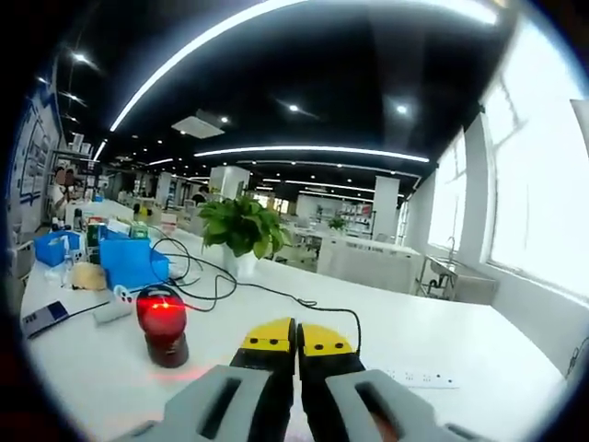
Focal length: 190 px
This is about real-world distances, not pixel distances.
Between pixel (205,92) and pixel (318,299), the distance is 3.41 metres.
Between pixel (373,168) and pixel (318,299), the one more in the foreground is pixel (318,299).
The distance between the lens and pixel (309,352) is 0.07 metres.
